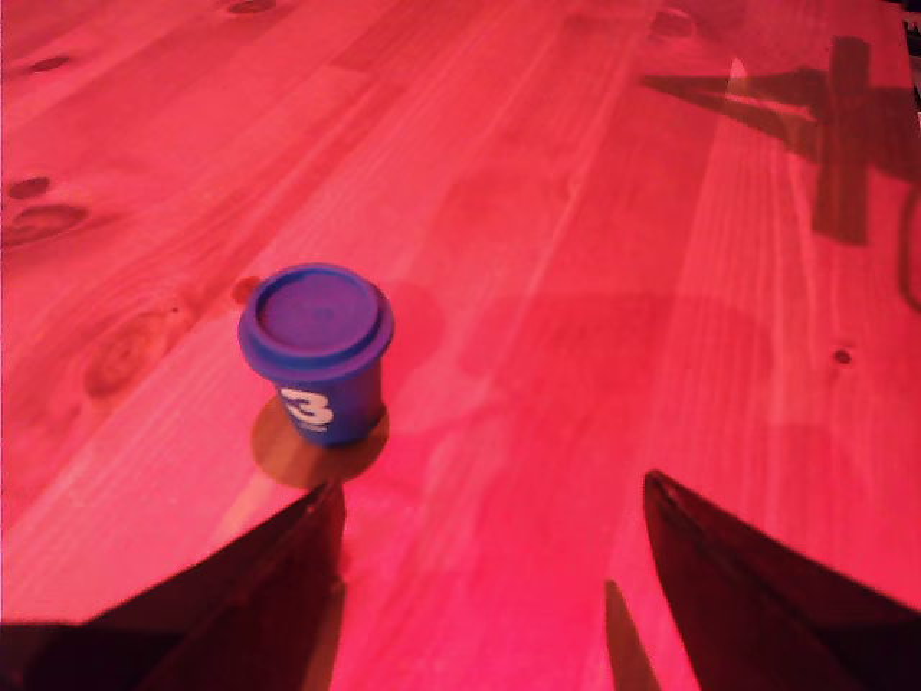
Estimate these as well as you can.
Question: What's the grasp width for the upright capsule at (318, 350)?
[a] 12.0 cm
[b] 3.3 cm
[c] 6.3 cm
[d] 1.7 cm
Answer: [b] 3.3 cm

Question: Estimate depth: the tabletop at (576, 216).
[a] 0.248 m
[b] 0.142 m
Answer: [a] 0.248 m

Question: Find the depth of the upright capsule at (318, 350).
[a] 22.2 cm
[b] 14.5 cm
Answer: [b] 14.5 cm

